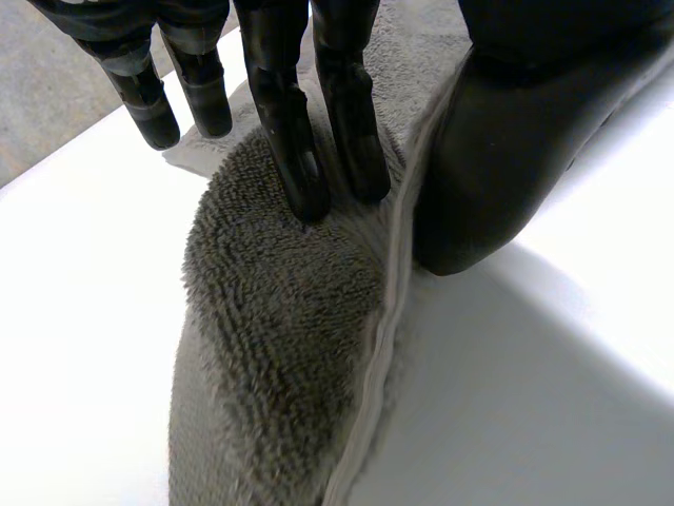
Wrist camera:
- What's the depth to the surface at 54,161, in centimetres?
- 56 cm.
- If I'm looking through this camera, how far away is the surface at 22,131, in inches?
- 23 in.
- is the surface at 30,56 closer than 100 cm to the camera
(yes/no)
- Yes.
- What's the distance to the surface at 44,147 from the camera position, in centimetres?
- 60 cm.
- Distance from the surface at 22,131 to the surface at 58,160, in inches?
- 3 in.
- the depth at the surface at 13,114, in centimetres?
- 57 cm.
